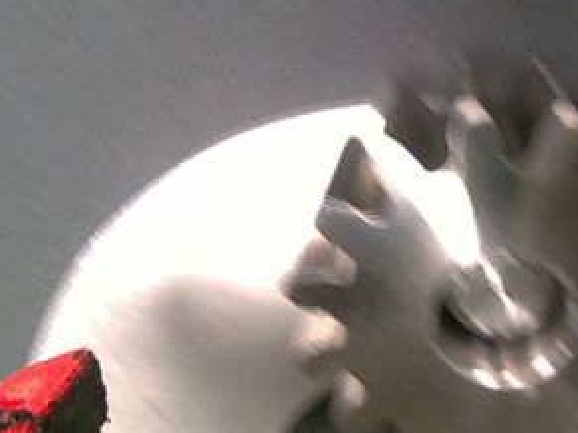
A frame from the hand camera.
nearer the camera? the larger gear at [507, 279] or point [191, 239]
the larger gear at [507, 279]
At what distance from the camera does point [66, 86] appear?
12.0 cm
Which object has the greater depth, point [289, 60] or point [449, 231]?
point [289, 60]
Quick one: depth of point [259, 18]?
11.2 cm
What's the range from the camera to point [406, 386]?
9.2 cm
